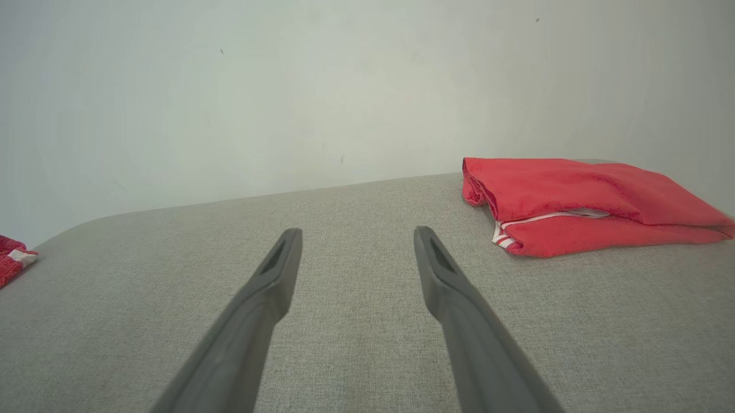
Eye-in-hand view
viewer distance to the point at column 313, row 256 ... 11.4 inches
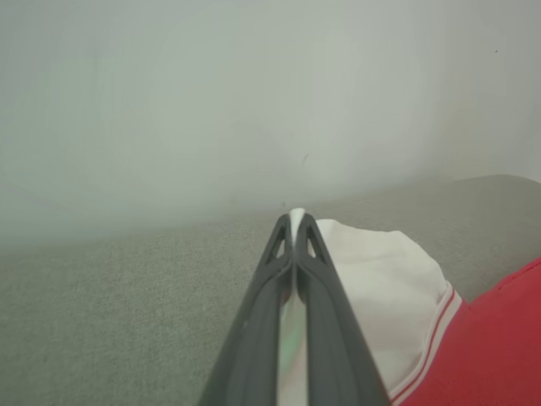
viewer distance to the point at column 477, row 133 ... 23.0 inches
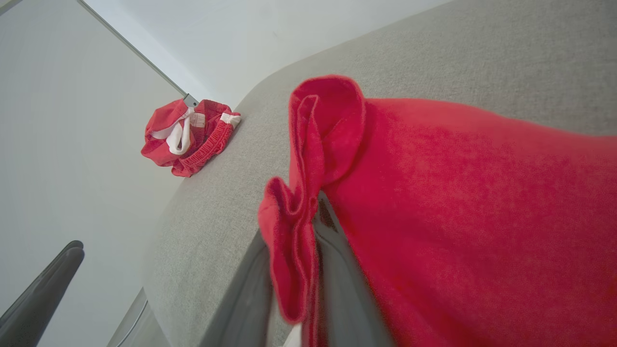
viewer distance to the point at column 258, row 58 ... 26.0 inches
